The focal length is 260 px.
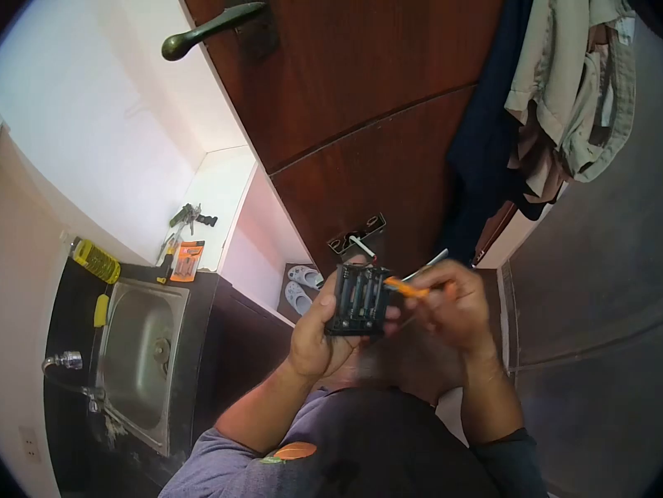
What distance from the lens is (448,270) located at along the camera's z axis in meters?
0.226

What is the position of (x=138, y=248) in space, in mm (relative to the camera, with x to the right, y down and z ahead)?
(-550, -4, 574)

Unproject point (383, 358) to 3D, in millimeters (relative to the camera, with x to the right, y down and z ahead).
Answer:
(250, 521, 1126)

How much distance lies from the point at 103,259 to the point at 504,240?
172.1 centimetres

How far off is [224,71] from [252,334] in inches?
28.95

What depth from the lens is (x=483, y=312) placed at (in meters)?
0.216

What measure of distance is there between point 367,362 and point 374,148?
1.131m

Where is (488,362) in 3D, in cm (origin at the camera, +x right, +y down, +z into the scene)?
(18.5, 13.3, 23.7)

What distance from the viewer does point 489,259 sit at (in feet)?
4.025

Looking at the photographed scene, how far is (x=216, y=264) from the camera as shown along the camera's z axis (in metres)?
0.549

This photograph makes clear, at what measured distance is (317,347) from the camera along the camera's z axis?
244 mm

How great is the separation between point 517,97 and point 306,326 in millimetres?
340

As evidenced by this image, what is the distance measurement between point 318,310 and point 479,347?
178mm

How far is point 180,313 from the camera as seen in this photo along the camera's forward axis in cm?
51.3

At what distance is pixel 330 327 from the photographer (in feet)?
0.835

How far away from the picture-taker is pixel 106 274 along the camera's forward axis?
55.2cm

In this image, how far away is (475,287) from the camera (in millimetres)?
226
